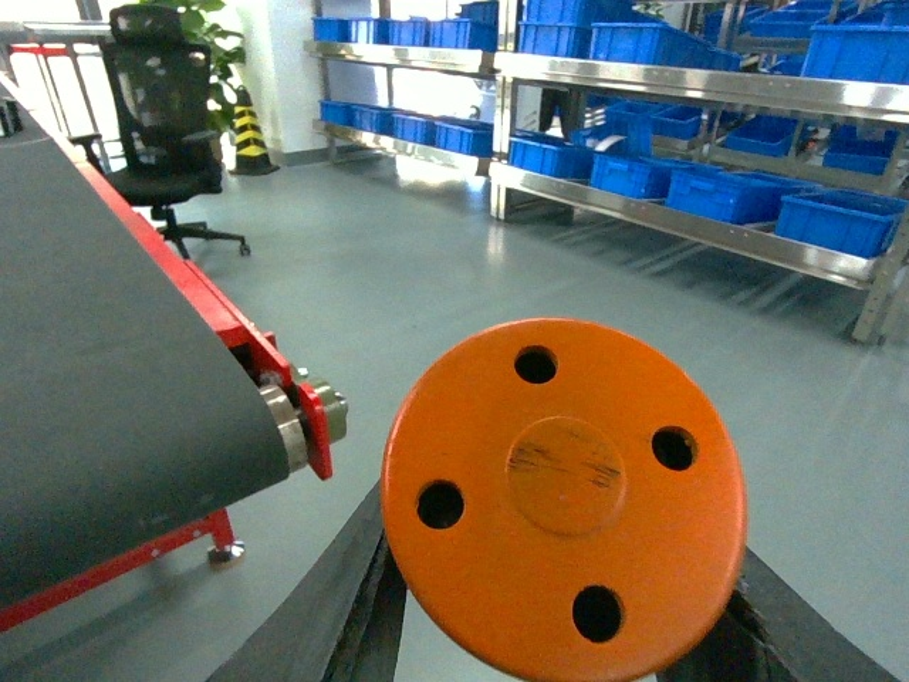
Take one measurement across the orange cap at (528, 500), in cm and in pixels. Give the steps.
Real size ≈ 4.3 cm
Edge pixels: (382, 500), (744, 500)
Apparent size = 744 - 382 = 362 px
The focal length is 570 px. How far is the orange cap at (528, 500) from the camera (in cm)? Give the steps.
Depth = focal length · real size / apparent size = 570 · 4.3 / 362 = 6.8 cm
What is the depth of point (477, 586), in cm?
6.5
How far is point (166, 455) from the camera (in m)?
0.441
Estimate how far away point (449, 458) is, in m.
0.069
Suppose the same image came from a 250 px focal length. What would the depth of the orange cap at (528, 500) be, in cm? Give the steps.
Depth = focal length · real size / apparent size = 250 · 4.3 / 362 = 3.0 cm
